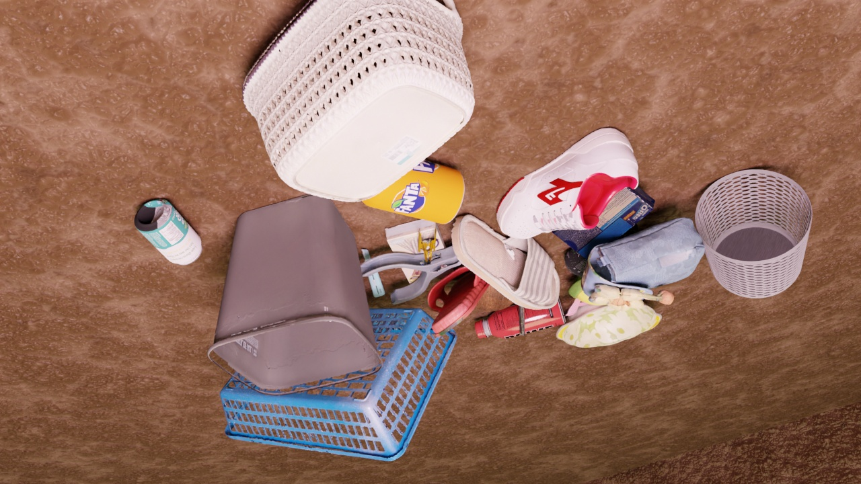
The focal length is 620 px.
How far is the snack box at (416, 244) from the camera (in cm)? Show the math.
Edges: (387, 228), (415, 280)
Actual size across the view ≈ 9.8 cm
Size in the image = √((415 - 387)² + (280 - 228)²) = 59 px
Distance from the camera = focal length × actual size / size in the image = 620 × 9.8 / 59 = 103.0 cm
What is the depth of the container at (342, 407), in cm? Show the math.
Edges: (223, 386), (435, 386)
Actual size across the view ≈ 35.0 cm
Size in the image = 435 - 223 = 212 px
Distance from the camera = focal length × actual size / size in the image = 620 × 35.0 / 212 = 102.4 cm
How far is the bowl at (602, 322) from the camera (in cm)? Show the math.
Edges: (559, 327), (659, 323)
Actual size across the view ≈ 20.6 cm
Size in the image = √((659 - 559)² + (327 - 323)²) = 100 px
Distance from the camera = focal length × actual size / size in the image = 620 × 20.6 / 100 = 127.7 cm
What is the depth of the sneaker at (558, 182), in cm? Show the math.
Edges: (503, 233), (632, 149)
Actual size across the view ≈ 22.4 cm
Size in the image = √((632 - 503)² + (233 - 149)²) = 154 px
Distance from the camera = focal length × actual size / size in the image = 620 × 22.4 / 154 = 90.2 cm
